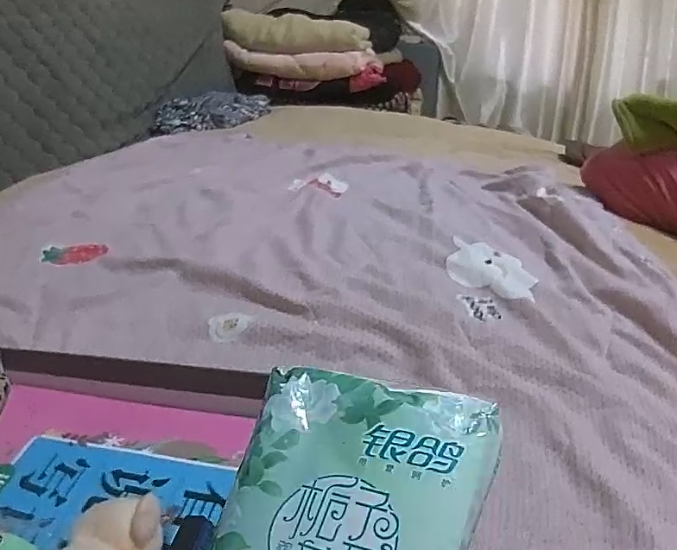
> Which is farther out, the surface at (595, 19) or the surface at (194, 20)?
A: the surface at (595, 19) B: the surface at (194, 20)
A
> Which is farther out, the surface at (200, 249) or the surface at (401, 427)?
A: the surface at (401, 427) B: the surface at (200, 249)
B
> Which is farther out, the surface at (321, 294) or the surface at (575, 26)?
A: the surface at (575, 26) B: the surface at (321, 294)
A
> depth from camera for the surface at (27, 253)
A: 0.246 m B: 0.516 m C: 1.080 m
B
> The surface at (401, 427) from the surface at (595, 19), distance?
A: 2.755 m B: 4.434 m
A
